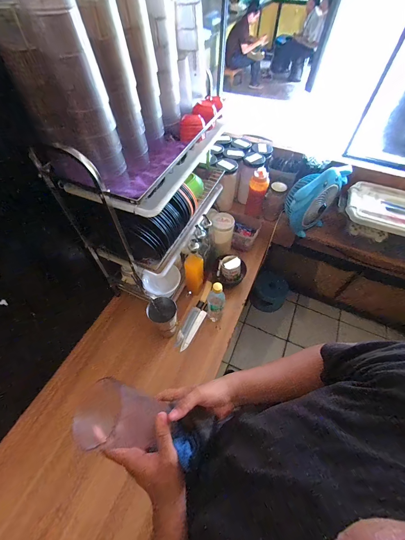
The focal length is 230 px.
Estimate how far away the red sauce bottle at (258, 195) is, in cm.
95.7
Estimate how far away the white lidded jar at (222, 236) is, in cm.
93.4
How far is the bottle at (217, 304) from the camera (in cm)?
80.0
